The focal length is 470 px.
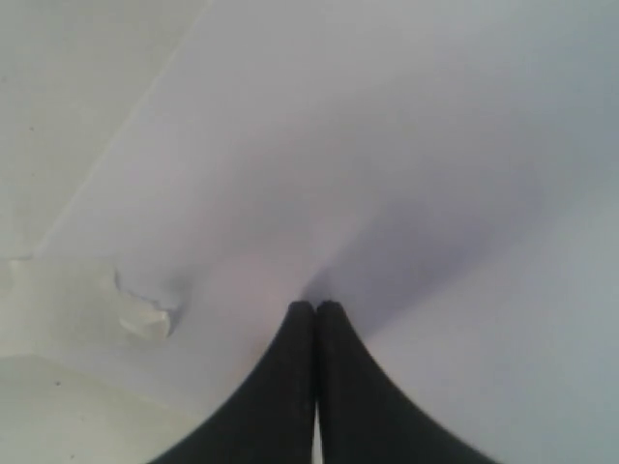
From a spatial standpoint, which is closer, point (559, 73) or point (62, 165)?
point (62, 165)

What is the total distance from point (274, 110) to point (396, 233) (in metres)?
0.049

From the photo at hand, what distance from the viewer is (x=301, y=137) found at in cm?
12.5

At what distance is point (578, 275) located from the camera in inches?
6.42

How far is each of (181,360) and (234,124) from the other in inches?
2.40

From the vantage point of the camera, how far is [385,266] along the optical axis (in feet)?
0.450

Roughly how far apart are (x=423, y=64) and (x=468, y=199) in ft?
0.139

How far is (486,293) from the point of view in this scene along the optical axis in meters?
0.151

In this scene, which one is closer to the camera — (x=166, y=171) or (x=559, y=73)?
(x=166, y=171)

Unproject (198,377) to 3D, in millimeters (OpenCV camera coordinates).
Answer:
(-28, 43, 123)

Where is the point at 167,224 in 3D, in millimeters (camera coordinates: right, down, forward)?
(-34, 3, 116)

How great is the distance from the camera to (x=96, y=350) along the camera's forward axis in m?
0.113

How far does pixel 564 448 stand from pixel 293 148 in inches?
5.71

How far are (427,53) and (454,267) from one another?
0.063 metres

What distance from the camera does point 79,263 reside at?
0.362ft

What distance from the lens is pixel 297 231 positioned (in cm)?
12.7

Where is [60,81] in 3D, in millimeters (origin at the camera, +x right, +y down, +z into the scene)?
(-54, -28, 106)

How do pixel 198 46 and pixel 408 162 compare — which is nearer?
pixel 198 46

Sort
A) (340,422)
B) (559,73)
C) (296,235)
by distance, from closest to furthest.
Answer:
1. (340,422)
2. (296,235)
3. (559,73)

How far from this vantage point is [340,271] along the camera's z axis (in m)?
0.133

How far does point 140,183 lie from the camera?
11.3 centimetres

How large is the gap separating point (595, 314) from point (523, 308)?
0.104 feet

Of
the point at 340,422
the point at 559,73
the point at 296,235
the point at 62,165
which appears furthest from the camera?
the point at 559,73
